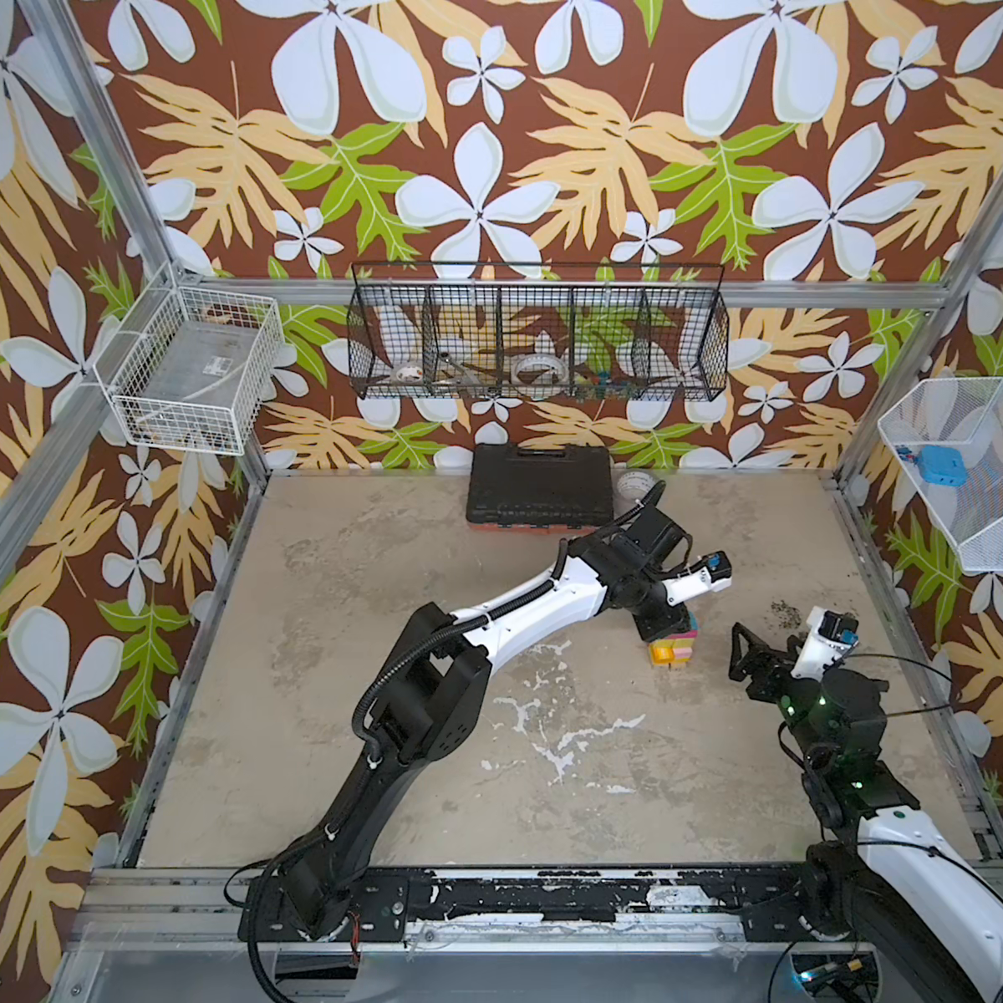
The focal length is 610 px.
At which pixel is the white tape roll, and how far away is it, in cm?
(536, 369), 100.8 cm
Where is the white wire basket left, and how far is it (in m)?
(191, 367), 0.877 m
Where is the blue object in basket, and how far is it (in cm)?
(944, 465), 87.4 cm
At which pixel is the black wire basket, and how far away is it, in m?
(432, 329), 0.988 m
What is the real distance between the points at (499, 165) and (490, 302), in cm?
18.5
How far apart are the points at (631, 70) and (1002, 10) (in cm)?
42.4
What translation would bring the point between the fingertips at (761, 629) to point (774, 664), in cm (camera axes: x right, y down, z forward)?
-2.4, 2.6, -10.2
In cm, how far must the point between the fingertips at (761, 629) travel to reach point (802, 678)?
11.0
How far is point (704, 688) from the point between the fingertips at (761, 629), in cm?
15.5
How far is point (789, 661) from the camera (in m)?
0.742
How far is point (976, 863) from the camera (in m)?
0.809
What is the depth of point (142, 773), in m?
0.903
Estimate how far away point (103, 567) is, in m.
0.800
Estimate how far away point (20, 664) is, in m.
0.660
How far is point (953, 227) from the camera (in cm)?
89.1
